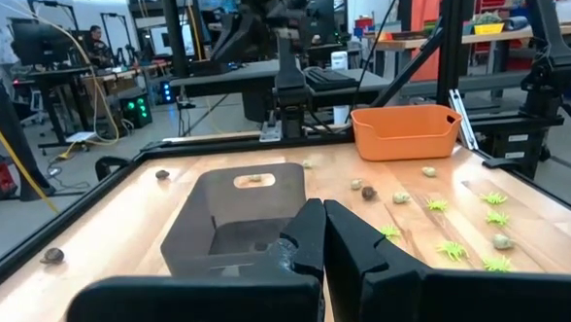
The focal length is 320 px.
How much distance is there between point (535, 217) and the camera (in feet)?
1.320

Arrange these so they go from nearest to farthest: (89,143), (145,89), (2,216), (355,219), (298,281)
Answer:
1. (298,281)
2. (355,219)
3. (2,216)
4. (89,143)
5. (145,89)

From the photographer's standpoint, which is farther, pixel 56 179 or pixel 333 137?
pixel 56 179

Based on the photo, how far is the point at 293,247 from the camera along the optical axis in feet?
0.230

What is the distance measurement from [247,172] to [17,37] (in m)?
4.610

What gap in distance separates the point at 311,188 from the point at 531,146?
23.31 inches

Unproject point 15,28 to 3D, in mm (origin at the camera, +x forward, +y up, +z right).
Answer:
(3599, 1498, -3067)

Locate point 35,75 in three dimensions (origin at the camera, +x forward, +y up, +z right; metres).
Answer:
(3.748, 1.013, -2.966)

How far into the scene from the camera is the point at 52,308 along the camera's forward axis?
0.334 meters

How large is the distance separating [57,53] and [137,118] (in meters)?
1.184

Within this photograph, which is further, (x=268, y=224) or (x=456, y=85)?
(x=456, y=85)

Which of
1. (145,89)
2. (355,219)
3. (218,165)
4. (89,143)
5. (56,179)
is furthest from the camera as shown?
(145,89)

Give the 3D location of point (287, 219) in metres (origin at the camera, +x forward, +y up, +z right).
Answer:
(0.453, -0.084, 0.004)

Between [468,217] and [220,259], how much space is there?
0.339 meters

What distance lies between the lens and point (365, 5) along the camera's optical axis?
424.6cm

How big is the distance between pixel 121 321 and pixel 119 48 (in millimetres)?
5281

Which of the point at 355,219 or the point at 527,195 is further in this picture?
the point at 527,195

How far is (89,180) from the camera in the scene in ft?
10.345

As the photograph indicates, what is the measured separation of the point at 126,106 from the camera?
4.457 meters

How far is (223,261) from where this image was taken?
0.850ft

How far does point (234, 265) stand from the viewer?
26.0 centimetres

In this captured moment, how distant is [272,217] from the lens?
0.458 metres

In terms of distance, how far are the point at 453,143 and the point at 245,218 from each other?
0.434 m
